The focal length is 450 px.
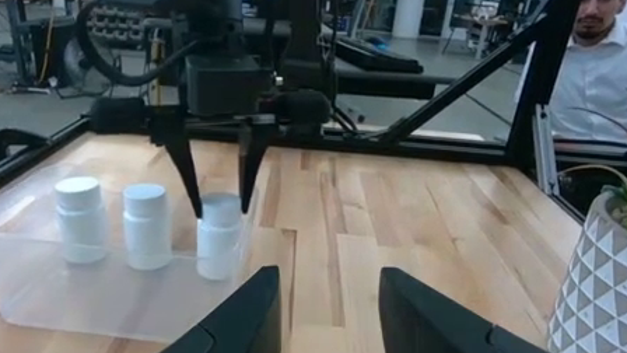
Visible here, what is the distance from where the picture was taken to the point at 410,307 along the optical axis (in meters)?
0.08

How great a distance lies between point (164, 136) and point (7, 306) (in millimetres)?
169

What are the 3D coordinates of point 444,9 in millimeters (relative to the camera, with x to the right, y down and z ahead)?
(1046, -1339, 3787)

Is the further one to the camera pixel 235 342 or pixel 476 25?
pixel 476 25

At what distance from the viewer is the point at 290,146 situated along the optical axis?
0.72m

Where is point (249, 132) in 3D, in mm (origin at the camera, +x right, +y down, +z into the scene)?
(-50, -34, 352)

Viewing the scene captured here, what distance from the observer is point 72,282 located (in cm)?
30.1

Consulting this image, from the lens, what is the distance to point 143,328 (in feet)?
1.04

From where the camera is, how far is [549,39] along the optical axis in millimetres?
693

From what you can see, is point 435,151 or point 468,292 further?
point 435,151

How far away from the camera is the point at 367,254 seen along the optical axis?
468 millimetres

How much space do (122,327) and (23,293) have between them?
2.89 inches

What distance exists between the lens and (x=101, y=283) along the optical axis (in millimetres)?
301

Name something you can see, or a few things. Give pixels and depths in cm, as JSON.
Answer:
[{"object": "basket", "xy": [21, 276], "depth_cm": 30.0}]

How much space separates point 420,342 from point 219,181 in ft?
1.74

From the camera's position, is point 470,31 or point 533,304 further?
point 470,31

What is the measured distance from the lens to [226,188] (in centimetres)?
57.7

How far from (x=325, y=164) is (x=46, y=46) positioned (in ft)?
10.00
